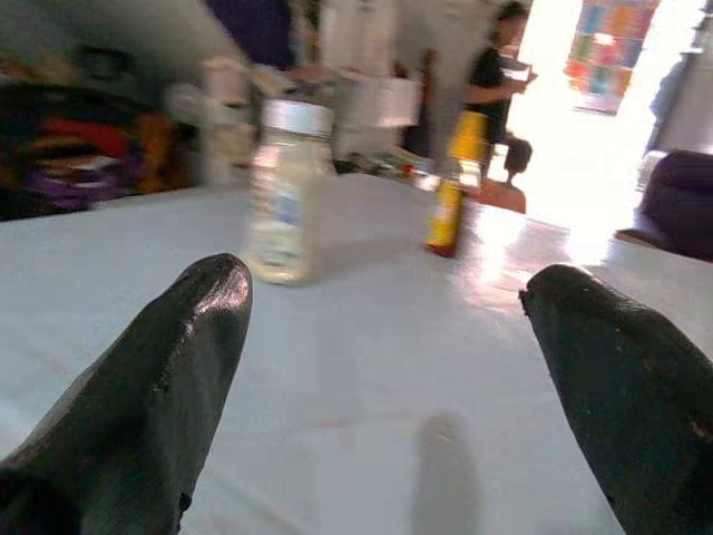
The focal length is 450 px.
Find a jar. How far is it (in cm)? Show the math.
Pixel: (281, 190)
Endpoints: (266, 280), (309, 101)
Size in the image = sqrt((309 - 266)^2 + (280 - 101)^2) = 184 px
Physical size ≈ 14.0 cm
Depth = focal length * physical size / size in the image = 450 * 14.0 / 184 = 34.2 cm
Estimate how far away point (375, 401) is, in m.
0.25
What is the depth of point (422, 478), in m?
0.20
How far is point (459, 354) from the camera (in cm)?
30.9
